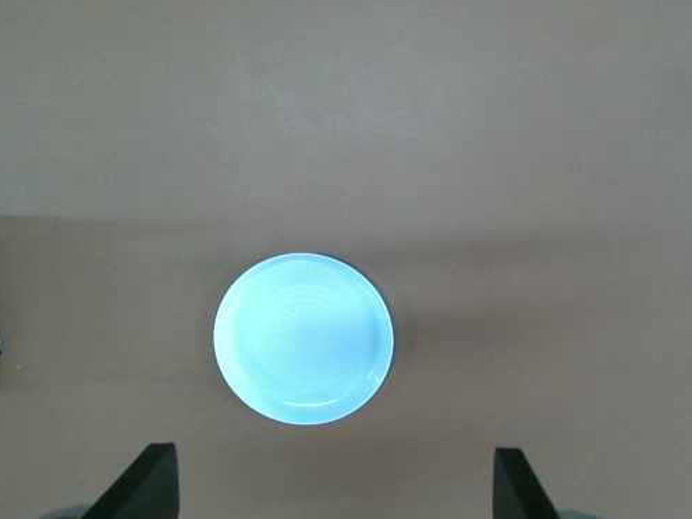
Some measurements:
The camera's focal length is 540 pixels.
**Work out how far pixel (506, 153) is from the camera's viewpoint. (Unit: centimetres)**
53.5

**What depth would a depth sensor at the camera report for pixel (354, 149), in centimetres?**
54.5

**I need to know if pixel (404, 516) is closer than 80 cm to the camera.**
Yep

